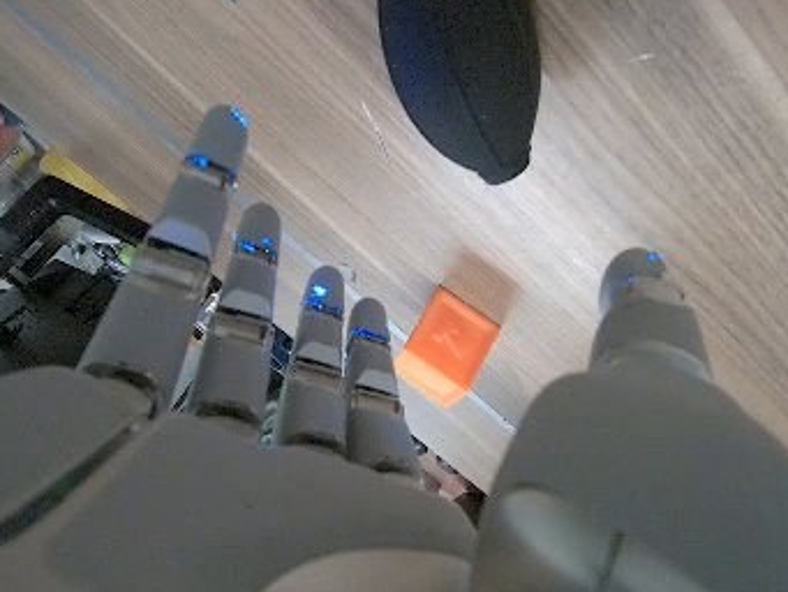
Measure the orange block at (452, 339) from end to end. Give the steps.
Physical size ≈ 7.0 cm
Edge pixels: (422, 392), (471, 308)
Size in the image = √((471 − 422)² + (392 − 308)²) = 97 px
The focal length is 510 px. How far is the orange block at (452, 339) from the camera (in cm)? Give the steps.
Distance from the camera = focal length × physical size ÷ size in the image = 510 × 7.0 ÷ 97 = 36.8 cm
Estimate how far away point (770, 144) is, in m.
0.18
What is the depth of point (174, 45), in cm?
33.0
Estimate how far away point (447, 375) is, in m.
0.37
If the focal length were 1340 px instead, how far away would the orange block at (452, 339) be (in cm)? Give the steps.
Distance from the camera = focal length × physical size ÷ size in the image = 1340 × 7.0 ÷ 97 = 96.7 cm
